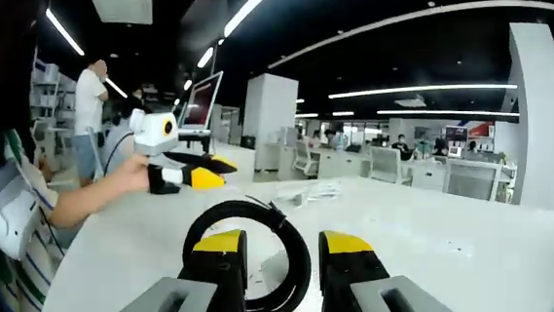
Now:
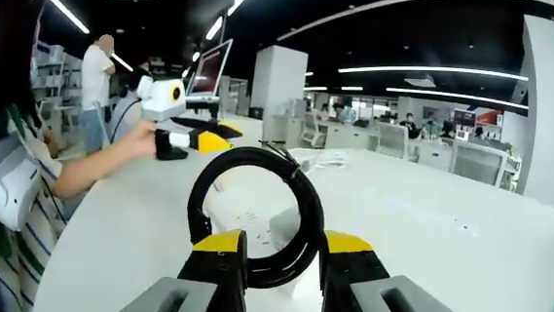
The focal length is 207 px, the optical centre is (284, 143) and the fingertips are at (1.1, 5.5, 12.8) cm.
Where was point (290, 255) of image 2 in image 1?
[281, 296]
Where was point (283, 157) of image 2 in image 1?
[270, 210]
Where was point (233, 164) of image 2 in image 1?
[222, 216]
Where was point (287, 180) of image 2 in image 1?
[275, 230]
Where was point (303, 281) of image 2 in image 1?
out of view
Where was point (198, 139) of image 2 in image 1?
[191, 175]
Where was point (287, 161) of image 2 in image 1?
[274, 213]
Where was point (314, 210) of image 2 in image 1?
[302, 254]
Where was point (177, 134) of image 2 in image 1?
[170, 169]
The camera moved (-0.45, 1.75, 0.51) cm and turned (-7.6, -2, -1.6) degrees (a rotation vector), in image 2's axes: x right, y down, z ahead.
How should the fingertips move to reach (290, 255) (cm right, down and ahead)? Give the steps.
Match in image 1: (281, 296)
Lens distortion: too large to triangulate
Depth by eye ~ 13.5 cm
Right of the camera ~ 0.4 cm
Down from the camera ~ 8.2 cm
From the fingertips = (right, down, depth) - fingertips = (0.4, 8.2, 13.5) - (1.1, 5.5, 12.8) = (-0.7, 2.7, 0.7) cm
Between the fingers? no
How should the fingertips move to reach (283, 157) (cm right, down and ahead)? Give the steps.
Match in image 1: (270, 210)
Lens distortion: too large to triangulate
Depth by eye ~ 14.4 cm
Right of the camera = (x - centre x) * depth / focal length = (283 - 284) * 14.4 / 207 = -0.1 cm
Down from the camera = (y - centre y) * depth / focal length = (157 - 143) * 14.4 / 207 = 1.0 cm
From the fingertips = (right, down, depth) - fingertips = (-0.1, 1.0, 14.4) - (1.1, 5.5, 12.8) = (-1.2, -4.5, 1.6) cm
Between the fingers? no
